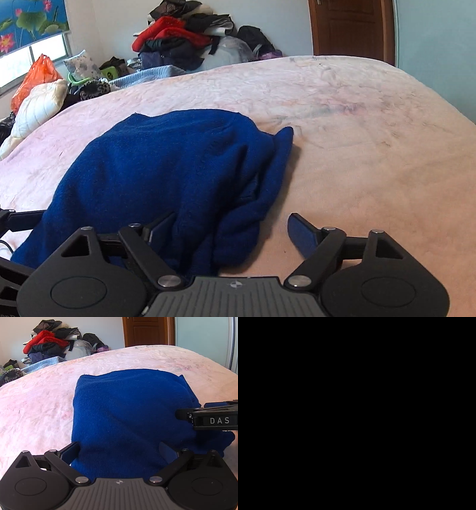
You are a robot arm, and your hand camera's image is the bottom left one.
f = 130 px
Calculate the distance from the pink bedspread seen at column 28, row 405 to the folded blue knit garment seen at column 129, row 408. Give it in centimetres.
Around 30.0 cm, point to point.

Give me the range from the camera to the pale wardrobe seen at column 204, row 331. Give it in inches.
I'd estimate 25.9 in.

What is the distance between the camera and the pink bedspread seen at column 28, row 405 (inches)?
I'd say 11.5 in.

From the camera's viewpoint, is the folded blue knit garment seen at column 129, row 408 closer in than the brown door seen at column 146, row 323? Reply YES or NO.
YES

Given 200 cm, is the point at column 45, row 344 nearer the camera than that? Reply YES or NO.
YES

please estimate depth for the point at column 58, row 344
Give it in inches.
Its depth is about 56.5 in.

